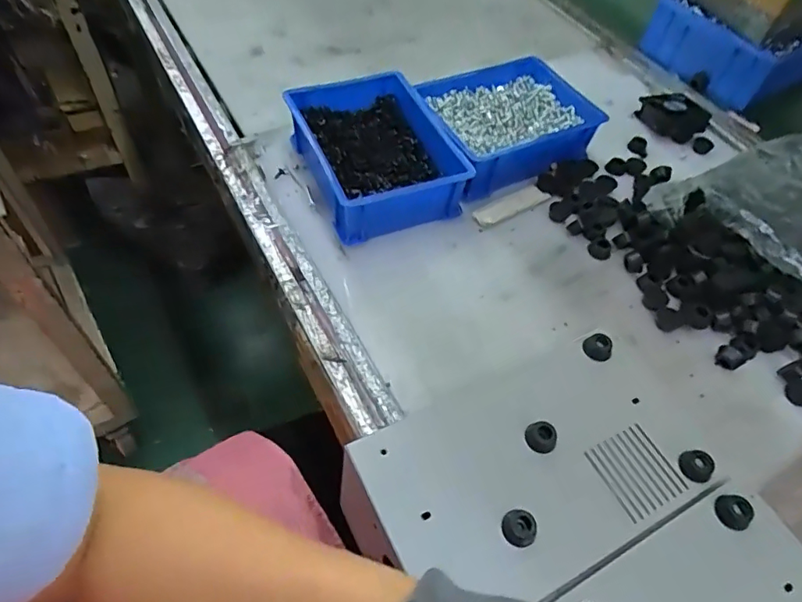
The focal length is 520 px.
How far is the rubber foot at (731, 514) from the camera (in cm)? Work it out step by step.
Edge pixels: (715, 512), (754, 512)
True size ≈ 2.9 cm
Size in the image = 754 - 715 = 39 px
Distance = focal length * true size / size in the image = 520 * 2.9 / 39 = 38.7 cm
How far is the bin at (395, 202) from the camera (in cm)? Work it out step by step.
Edge pixels: (361, 77), (403, 229)
True size ≈ 17.5 cm
Size in the image = sqrt((403 - 361)^2 + (229 - 77)^2) = 158 px
Distance = focal length * true size / size in the image = 520 * 17.5 / 158 = 57.6 cm
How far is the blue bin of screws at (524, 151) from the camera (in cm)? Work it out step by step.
Edge pixels: (415, 86), (608, 118)
True size ≈ 23.8 cm
Size in the image = sqrt((608 - 415)^2 + (118 - 86)^2) = 196 px
Distance = focal length * true size / size in the image = 520 * 23.8 / 196 = 63.1 cm
